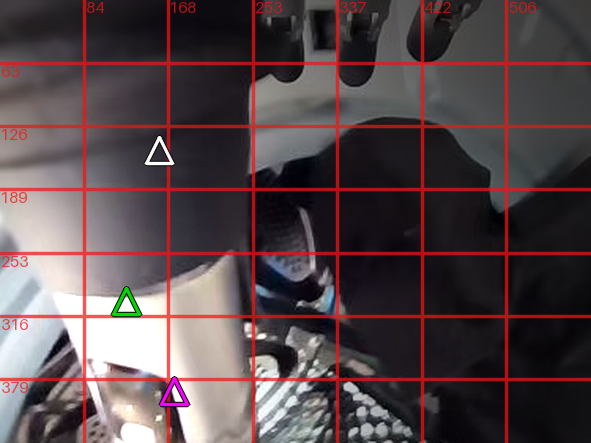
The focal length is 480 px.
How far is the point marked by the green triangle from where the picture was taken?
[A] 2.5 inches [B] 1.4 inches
[A]
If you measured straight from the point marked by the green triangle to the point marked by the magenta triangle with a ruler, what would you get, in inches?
0.7 inches
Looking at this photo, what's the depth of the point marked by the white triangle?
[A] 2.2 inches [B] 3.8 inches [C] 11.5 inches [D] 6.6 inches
[A]
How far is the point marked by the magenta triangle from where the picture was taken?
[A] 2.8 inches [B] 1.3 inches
[A]
